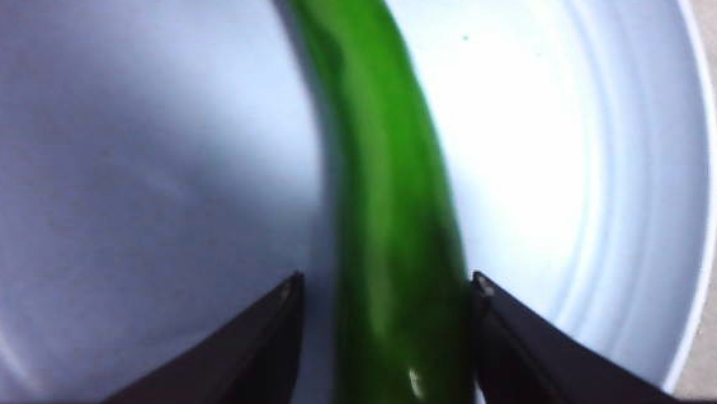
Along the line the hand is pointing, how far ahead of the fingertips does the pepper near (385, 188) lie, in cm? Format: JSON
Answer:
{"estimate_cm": 1.3}
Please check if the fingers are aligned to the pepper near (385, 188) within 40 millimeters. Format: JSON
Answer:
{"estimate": true}
